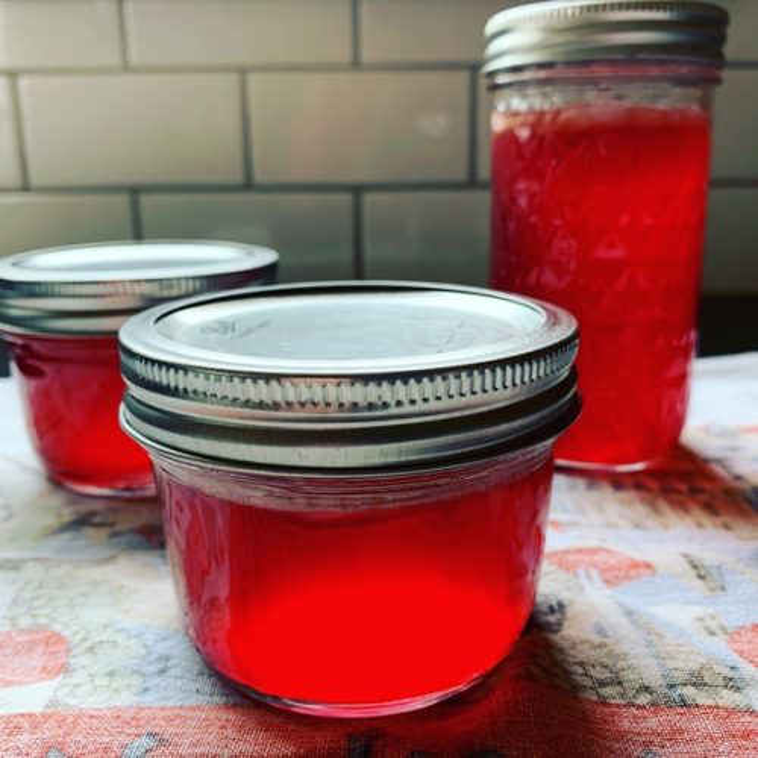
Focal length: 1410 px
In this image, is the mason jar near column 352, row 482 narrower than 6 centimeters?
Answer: No.
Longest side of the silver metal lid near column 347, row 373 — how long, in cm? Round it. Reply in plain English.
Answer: Based on the photo, the length of the silver metal lid near column 347, row 373 is estimated at 9 centimeters.
